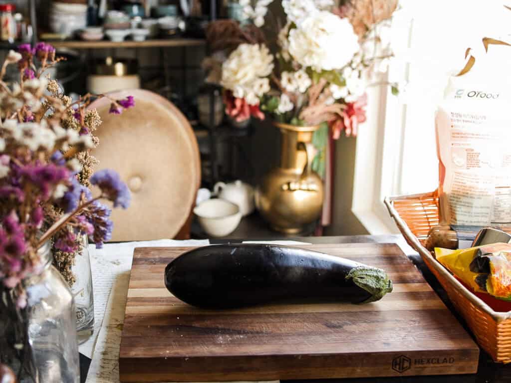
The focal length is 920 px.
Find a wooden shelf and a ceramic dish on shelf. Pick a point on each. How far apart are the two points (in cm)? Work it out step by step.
Wooden shelf: pixel (128, 44), depth ≈ 280.1 cm
Ceramic dish on shelf: pixel (218, 217), depth ≈ 257.9 cm
Gap across the image ≈ 58.9 cm
Depth gap = 280.1 - 257.9 = 22.2 cm
Total distance = √(gap across the image² + depth gap²) = √(58.9² + 22.2²) = 62.9 cm
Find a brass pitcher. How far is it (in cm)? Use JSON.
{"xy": [292, 183], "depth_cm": 242.2}
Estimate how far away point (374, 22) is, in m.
2.224
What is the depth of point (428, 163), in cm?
227.5
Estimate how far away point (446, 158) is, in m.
1.692
